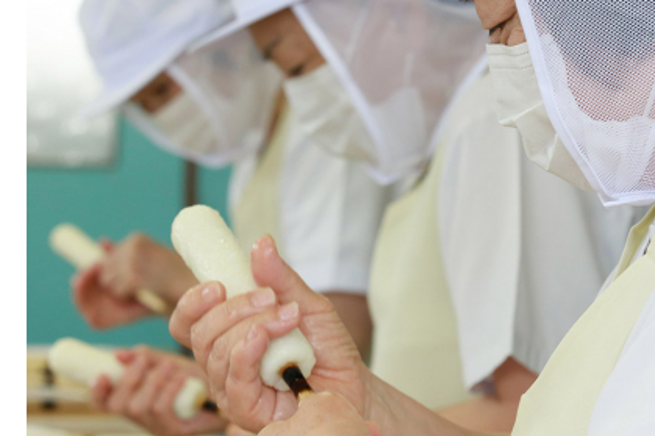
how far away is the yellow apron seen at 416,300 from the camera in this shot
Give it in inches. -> 40.0 in from the camera.
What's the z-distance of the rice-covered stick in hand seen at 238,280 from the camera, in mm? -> I'd estimate 754 mm.
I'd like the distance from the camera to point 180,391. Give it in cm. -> Roughly 111.5 cm.
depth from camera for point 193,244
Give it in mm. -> I'd estimate 764 mm.
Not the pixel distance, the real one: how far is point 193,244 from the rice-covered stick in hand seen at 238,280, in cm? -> Best guess: 3.7 cm.
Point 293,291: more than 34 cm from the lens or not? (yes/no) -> yes
